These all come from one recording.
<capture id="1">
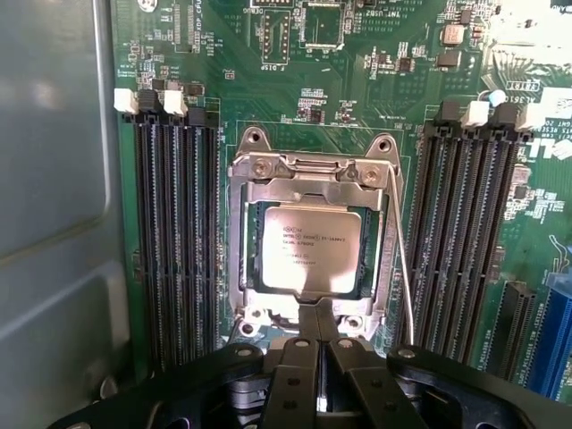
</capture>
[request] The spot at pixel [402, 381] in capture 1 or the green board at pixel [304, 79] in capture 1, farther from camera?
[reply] the green board at pixel [304, 79] in capture 1
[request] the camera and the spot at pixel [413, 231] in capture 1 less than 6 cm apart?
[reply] nope
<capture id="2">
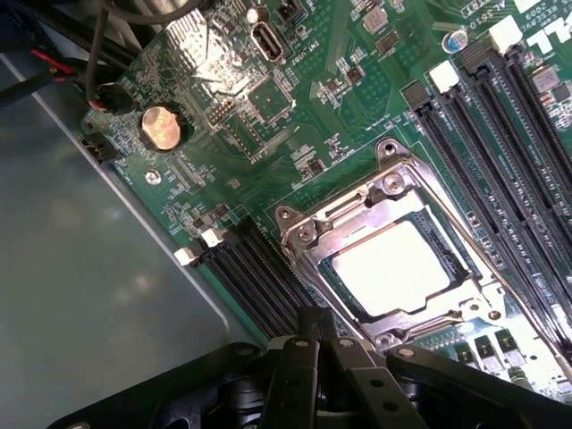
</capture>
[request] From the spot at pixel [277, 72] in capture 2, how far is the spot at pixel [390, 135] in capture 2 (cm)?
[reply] about 5.3 cm
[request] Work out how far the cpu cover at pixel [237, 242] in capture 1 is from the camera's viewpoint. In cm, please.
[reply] about 16.2 cm
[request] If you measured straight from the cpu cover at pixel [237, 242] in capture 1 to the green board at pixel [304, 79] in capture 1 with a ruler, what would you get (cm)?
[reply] about 7.6 cm
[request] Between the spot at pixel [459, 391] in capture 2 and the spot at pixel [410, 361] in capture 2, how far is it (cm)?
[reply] about 1.4 cm
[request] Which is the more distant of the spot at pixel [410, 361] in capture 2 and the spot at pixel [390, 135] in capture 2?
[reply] the spot at pixel [390, 135] in capture 2
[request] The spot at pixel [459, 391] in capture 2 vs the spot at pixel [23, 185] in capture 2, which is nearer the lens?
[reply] the spot at pixel [459, 391] in capture 2
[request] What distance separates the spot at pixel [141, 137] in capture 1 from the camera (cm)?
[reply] about 15.2 cm
